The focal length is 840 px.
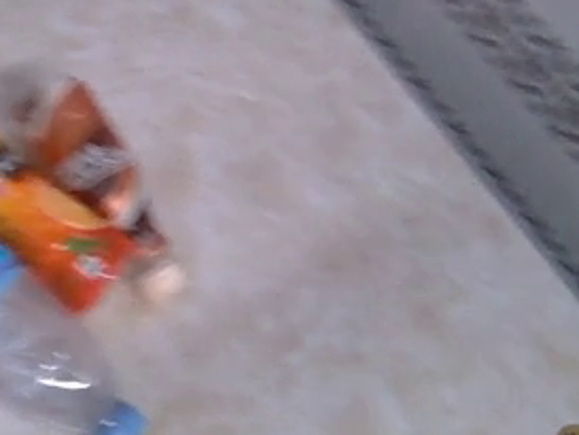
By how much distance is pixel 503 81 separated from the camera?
0.858 metres

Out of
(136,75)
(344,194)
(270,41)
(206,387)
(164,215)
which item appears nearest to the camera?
(206,387)

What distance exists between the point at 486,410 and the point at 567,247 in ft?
0.840

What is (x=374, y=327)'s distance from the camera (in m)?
0.664

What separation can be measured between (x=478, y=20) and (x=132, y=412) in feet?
1.807

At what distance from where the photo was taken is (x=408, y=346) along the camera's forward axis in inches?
26.47

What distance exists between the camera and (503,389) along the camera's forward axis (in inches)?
27.43

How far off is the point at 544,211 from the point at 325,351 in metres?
0.347

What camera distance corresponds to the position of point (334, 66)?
806 mm

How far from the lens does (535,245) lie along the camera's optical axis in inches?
31.84

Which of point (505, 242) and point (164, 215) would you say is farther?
point (505, 242)

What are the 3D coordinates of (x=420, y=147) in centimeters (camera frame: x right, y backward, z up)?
(11.8, -80.4, 6.6)

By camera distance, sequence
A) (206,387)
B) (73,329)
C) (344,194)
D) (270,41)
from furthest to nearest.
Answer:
(270,41) > (344,194) > (206,387) > (73,329)

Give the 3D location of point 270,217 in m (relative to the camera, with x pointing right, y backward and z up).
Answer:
(-0.016, -0.670, 0.000)

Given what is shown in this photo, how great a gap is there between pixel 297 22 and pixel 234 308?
1.089 feet

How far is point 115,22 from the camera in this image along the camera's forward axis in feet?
2.288

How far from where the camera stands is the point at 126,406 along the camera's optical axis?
1.582ft

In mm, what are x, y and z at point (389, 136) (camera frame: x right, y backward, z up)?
(88, -791, 74)

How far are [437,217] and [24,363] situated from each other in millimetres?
421

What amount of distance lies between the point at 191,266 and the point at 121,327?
0.077 m

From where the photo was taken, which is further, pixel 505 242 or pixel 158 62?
pixel 505 242

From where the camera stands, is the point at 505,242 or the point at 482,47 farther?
the point at 482,47

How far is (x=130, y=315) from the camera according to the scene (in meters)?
0.563
